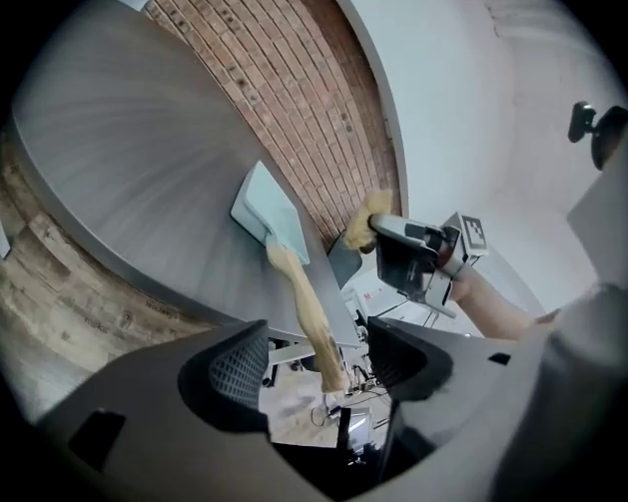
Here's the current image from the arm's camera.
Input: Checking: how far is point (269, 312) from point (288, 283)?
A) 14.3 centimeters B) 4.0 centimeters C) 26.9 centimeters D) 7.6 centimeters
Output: D)
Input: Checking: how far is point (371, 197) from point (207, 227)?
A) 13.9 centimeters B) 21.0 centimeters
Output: B)
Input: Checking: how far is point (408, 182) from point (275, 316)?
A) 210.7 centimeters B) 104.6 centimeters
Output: B)
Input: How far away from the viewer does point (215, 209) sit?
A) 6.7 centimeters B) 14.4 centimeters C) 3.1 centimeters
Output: B)
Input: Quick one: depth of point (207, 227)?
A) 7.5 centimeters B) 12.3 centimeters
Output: B)
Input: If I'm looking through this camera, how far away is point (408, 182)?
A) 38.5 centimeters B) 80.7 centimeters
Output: B)
